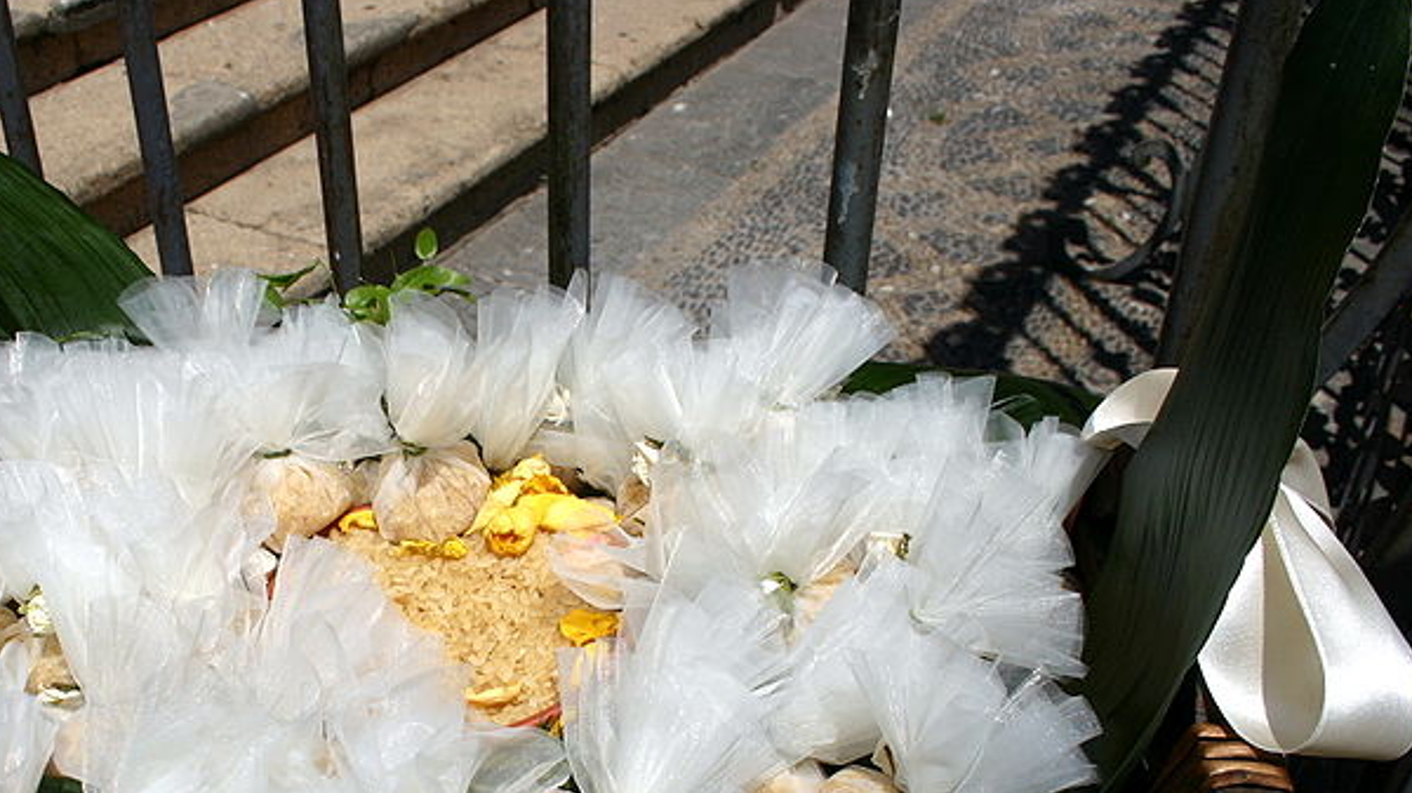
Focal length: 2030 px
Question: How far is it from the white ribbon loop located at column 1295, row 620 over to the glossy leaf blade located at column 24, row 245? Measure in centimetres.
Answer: 64 cm

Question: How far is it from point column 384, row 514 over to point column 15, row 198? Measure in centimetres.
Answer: 27 cm

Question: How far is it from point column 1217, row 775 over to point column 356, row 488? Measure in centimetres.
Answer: 43 cm

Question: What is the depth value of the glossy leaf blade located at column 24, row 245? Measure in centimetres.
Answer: 105 cm

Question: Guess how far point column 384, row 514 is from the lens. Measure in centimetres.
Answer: 98 cm

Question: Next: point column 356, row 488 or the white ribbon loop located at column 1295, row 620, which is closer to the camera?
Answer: the white ribbon loop located at column 1295, row 620

